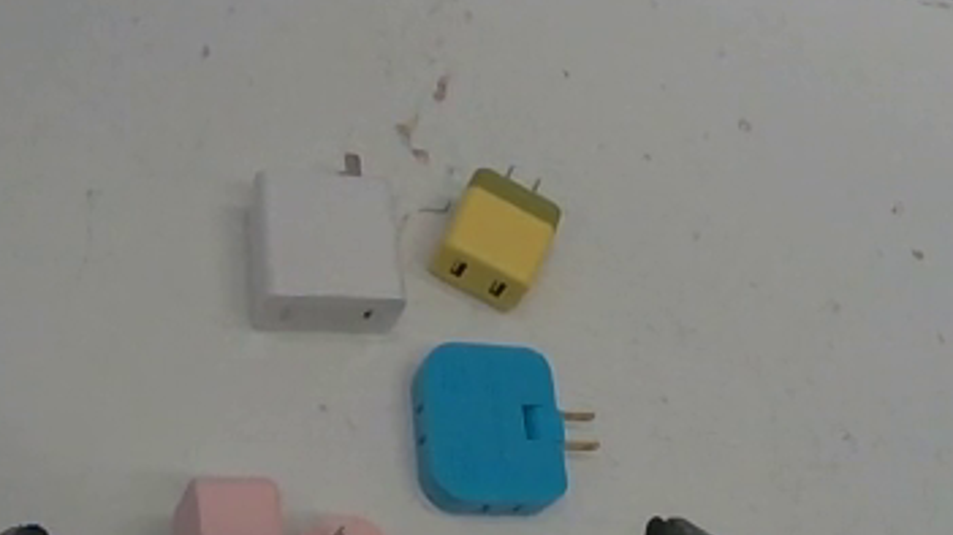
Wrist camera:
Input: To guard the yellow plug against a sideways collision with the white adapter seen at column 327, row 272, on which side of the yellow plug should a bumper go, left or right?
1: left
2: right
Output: 1
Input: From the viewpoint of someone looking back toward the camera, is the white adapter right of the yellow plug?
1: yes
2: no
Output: 1
